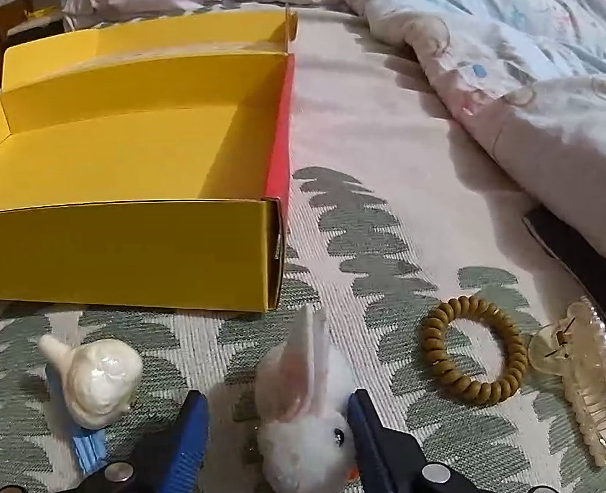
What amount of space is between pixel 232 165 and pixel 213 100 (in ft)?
0.419

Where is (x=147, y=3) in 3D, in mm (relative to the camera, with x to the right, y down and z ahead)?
(-334, -570, 697)

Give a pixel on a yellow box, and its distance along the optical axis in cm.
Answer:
[56, 254], 13.1 cm

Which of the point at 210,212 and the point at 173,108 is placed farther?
the point at 173,108

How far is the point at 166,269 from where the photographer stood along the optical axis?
13.7 centimetres

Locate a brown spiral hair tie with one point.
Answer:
(474,359)

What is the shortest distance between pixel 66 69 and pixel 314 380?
535 mm

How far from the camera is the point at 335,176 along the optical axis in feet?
0.820

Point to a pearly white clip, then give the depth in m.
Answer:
(99,381), 0.105 m

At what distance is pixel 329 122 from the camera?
12.50 inches

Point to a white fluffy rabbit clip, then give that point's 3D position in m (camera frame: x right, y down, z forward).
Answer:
(304,434), at (0.001, 0.050, 0.094)

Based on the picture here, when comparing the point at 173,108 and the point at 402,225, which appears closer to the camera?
the point at 402,225

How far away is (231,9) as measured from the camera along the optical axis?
0.704m

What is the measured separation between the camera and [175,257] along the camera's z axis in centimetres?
13.4

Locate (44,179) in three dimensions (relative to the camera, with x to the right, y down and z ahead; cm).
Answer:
(-19.3, -5.8, 24.2)

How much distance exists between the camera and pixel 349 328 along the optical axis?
0.529 feet

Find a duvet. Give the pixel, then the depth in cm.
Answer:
(564, 92), 25.3 cm

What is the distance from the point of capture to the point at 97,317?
0.151 metres

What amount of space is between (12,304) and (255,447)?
156 millimetres

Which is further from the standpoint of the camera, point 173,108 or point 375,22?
point 375,22

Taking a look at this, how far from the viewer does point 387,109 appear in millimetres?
351

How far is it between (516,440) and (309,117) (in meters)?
0.284
